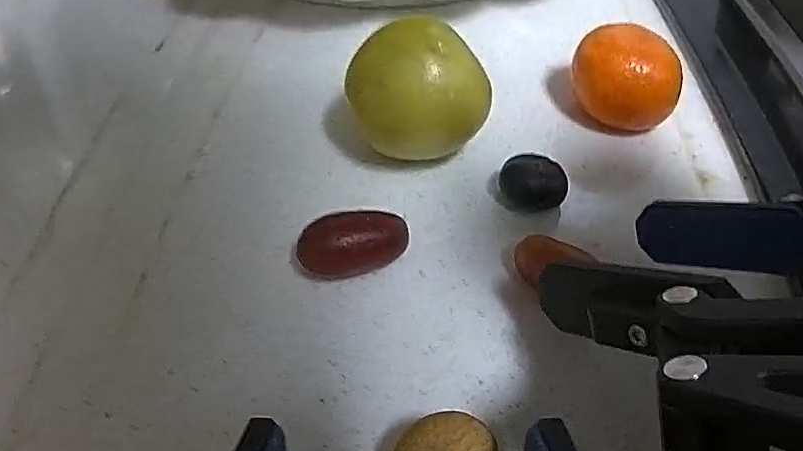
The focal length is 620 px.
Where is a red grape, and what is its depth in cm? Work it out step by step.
Location: (351, 244)
Endpoints: (293, 251), (409, 238)
Span in the image = sqrt((409 - 293)**2 + (251 - 238)**2) = 117 px
Real span ~ 3.3 cm
Distance from the camera = focal length * real span / span in the image = 620 * 3.3 / 117 = 17.5 cm
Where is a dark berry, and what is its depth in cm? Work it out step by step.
Location: (532, 182)
Endpoints: (494, 184), (568, 184)
Span in the image = 568 - 494 = 74 px
Real span ~ 2.4 cm
Distance from the camera = focal length * real span / span in the image = 620 * 2.4 / 74 = 20.1 cm
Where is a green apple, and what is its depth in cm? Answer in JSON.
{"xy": [419, 87], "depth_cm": 18.0}
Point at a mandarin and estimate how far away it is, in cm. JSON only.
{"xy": [627, 76], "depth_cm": 20.5}
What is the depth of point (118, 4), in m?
0.297
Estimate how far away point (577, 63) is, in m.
0.216
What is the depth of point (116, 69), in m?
0.253
